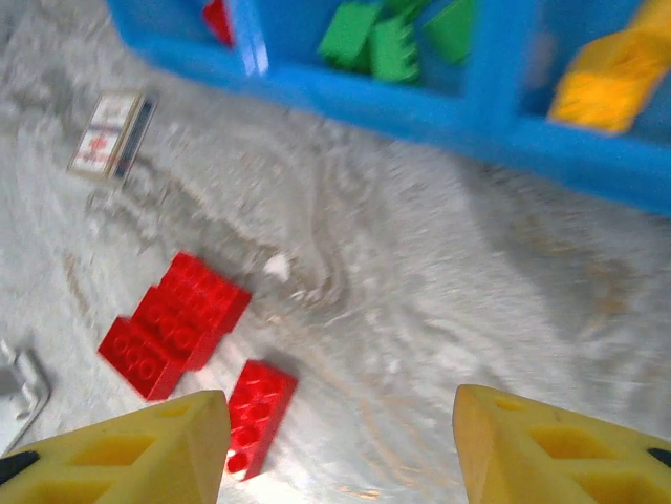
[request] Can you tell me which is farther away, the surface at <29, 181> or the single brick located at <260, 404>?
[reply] surface at <29, 181>
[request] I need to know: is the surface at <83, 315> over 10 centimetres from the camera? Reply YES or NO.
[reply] YES
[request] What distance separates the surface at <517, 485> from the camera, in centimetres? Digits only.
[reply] 6.2
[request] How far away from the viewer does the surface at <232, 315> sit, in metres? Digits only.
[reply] 0.279
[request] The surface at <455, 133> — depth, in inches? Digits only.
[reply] 8.1
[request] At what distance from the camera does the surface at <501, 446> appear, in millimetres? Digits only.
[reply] 68
